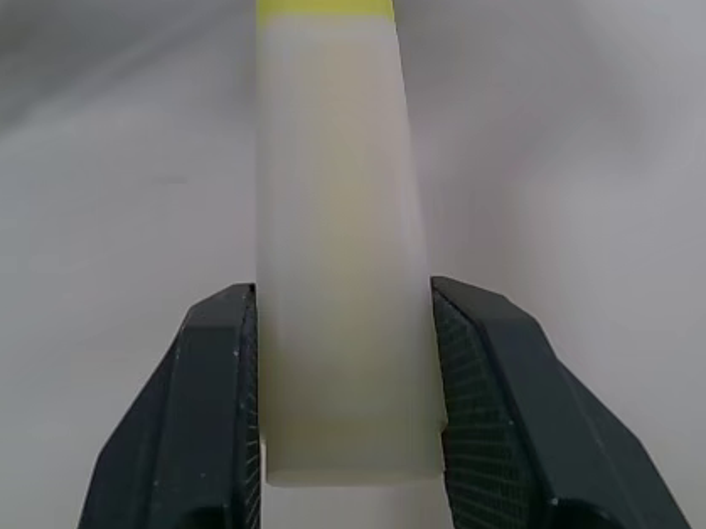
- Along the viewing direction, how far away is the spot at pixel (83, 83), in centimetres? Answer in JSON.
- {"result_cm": 20.6}
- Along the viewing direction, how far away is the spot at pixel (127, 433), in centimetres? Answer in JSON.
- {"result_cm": 6.4}
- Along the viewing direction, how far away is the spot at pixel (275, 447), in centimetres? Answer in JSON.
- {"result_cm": 7.9}
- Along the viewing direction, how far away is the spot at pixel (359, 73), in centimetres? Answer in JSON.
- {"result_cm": 10.3}
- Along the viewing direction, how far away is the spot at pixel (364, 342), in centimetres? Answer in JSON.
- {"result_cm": 8.4}
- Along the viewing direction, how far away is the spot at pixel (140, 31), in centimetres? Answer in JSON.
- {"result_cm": 22.0}
